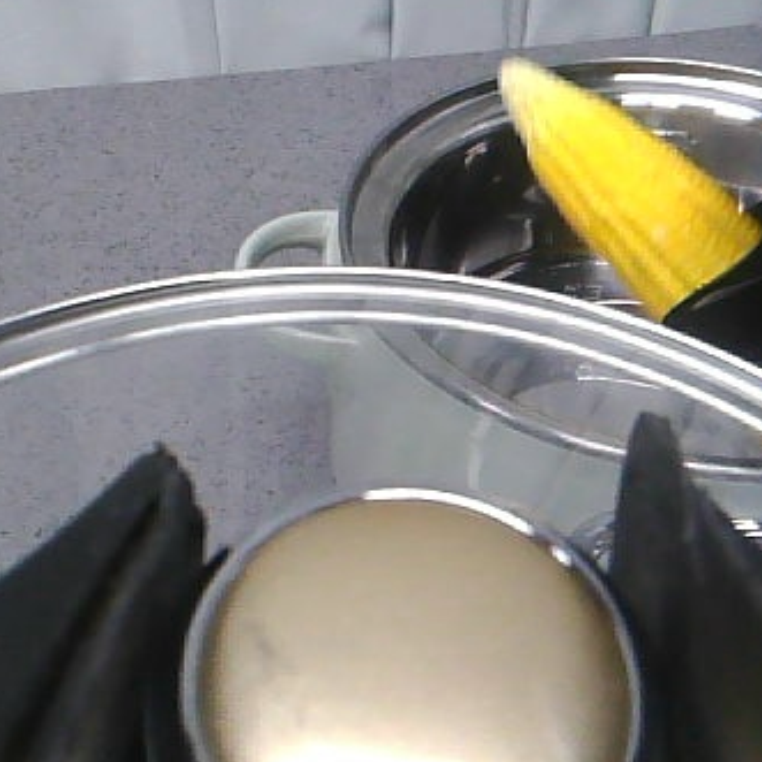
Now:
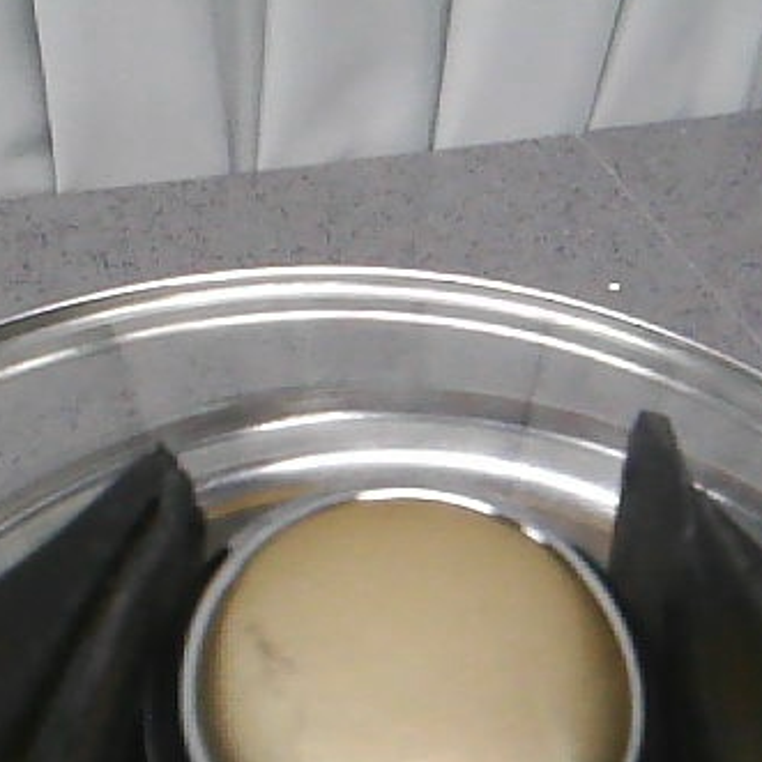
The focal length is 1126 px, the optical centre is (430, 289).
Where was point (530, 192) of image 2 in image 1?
[723, 59]
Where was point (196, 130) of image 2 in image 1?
[484, 14]
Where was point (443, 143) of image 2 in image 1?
[656, 30]
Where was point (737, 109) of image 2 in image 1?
out of view
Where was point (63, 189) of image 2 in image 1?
[394, 56]
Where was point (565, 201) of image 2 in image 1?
[749, 64]
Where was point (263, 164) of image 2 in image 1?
[527, 43]
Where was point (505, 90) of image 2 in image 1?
out of view
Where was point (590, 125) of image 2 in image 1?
out of view
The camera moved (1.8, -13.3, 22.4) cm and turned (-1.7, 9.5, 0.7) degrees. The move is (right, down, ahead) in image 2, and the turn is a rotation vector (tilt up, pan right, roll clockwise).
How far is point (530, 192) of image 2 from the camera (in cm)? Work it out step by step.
Match in image 1: (723, 59)
Lens distortion: small
Without the rotation = (723, 59) rotated by (1.7, -9.5, -0.7) degrees = (528, 29)
Disparity in y = 29 - 192 = -163 px
Pixels from centre = 29 - 289 = -260 px
Depth = (focal length × move down - pixels from centre × move ahead) / disparity = (1126 × (-13.3) - (-260) × 22.4) / (-163) = (-14975.8 - (-5824)) / (-163) = -9151.8 / (-163) = 56.1 cm
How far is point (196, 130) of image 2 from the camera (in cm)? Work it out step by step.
Match in image 1: (484, 14)
Lens distortion: small
Without the rotation = (484, 14) rotated by (1.7, -9.5, -0.7) degrees = (293, -23)
Disparity in y = -23 - 130 = -153 px
Pixels from centre = -23 - 289 = -312 px
Depth = (focal length × move down - pixels from centre × move ahead) / disparity = (1126 × (-13.3) - (-312) × 22.4) / (-153) = (-14975.8 - (-6988.8)) / (-153) = -7987 / (-153) = 52.2 cm
